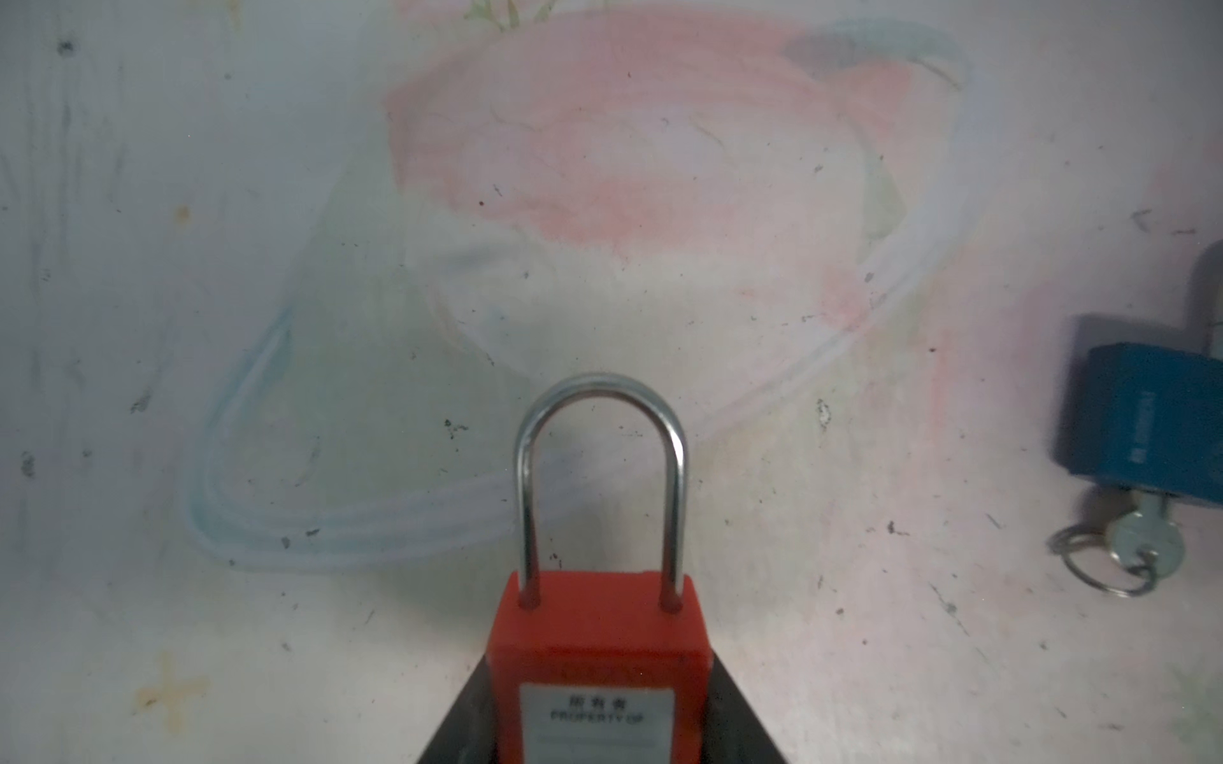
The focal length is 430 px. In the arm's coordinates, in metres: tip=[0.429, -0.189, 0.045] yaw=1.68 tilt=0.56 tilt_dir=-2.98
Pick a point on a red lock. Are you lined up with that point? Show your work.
Red lock: at (596, 661)
Going straight down, the gripper lands at: (591, 666)
Gap right in the image ~ 0.001 m
Gap up in the image ~ 0.010 m
Image right, in the arm's axes = (cos(yaw), sin(yaw)) = (cos(1.68), sin(1.68)) = (-0.109, 0.994)
Image up, in the arm's axes = (-sin(yaw), cos(yaw)) = (-0.994, -0.109)
Move = gap right * image right + gap up * image up = 0.001 * (-0.109, 0.994) + 0.010 * (-0.994, -0.109) = (-0.010, 0.000) m
Goal = tip + move = (0.429, -0.189) + (-0.010, 0.000) = (0.419, -0.189) m
Distance to move = sqrt((-0.010)**2 + 0.000**2) = 0.010 m
Lined up (within 0.02 m)? 0.010 < 0.02, so yes
